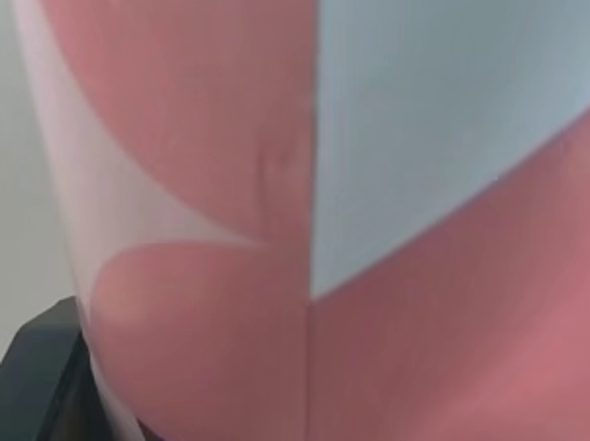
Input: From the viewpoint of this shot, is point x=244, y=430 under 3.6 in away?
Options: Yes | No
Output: Yes
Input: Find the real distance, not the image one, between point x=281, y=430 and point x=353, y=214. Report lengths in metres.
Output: 0.016 m
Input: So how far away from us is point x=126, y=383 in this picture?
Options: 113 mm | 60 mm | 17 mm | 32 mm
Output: 60 mm
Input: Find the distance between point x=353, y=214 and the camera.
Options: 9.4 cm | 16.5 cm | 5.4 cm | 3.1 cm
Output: 5.4 cm
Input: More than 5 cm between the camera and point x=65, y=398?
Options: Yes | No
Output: Yes
